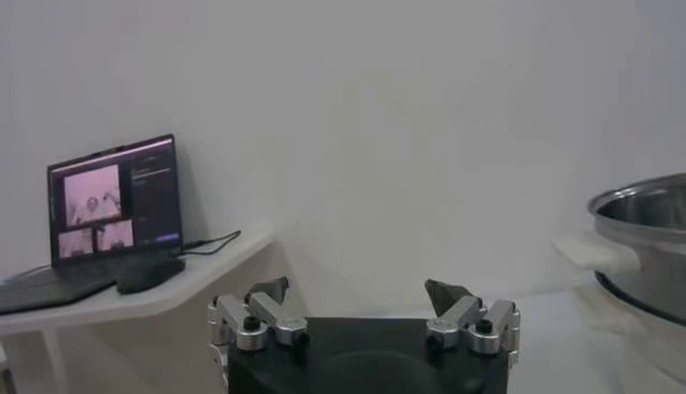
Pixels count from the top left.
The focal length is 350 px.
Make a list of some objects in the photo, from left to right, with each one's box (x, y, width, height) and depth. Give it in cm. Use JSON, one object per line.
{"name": "black laptop", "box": [0, 135, 182, 179], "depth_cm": 80.5}
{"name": "black computer mouse", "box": [116, 258, 69, 36], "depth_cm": 49.6}
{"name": "silver metal pot", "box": [587, 173, 99, 152], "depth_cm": 39.5}

